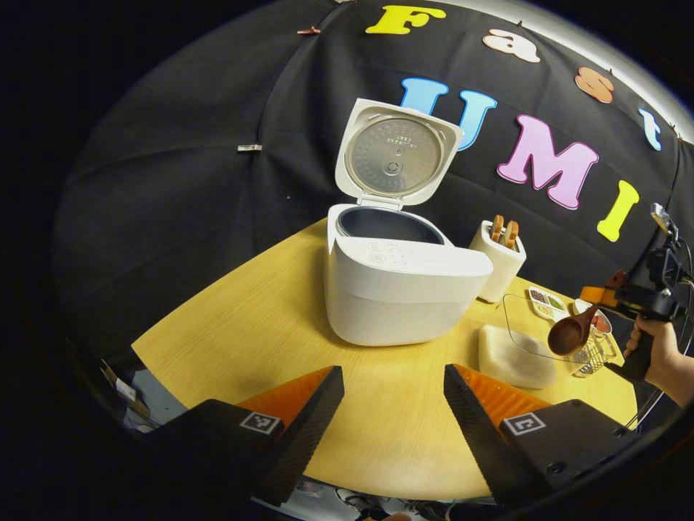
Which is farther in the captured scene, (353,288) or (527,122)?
(527,122)

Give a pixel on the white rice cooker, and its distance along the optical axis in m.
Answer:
[397, 289], 0.253 m

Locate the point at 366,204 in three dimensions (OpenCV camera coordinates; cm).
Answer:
(3.9, -14.1, 49.7)

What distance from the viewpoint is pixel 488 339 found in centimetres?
34.6

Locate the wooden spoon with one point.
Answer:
[568,335]

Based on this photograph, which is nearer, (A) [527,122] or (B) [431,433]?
(B) [431,433]

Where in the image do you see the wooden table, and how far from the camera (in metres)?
(245, 325), 0.346 metres

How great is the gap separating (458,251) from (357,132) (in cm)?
31.1

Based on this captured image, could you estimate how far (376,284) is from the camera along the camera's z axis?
250 millimetres

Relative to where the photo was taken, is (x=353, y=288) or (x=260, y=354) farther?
(x=260, y=354)

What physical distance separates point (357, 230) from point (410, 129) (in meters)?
0.259

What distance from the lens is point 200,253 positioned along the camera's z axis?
2.507 feet

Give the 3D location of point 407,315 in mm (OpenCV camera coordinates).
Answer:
(77, 81, 285)

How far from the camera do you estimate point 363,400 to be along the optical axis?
10.38 inches

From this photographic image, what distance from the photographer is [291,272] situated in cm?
49.9

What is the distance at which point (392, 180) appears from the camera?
466 mm

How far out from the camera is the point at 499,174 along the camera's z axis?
59.2cm

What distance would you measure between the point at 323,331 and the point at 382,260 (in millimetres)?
199

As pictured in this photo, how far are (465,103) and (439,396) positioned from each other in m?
0.897

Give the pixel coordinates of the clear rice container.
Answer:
(516, 355)

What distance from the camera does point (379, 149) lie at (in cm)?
41.2
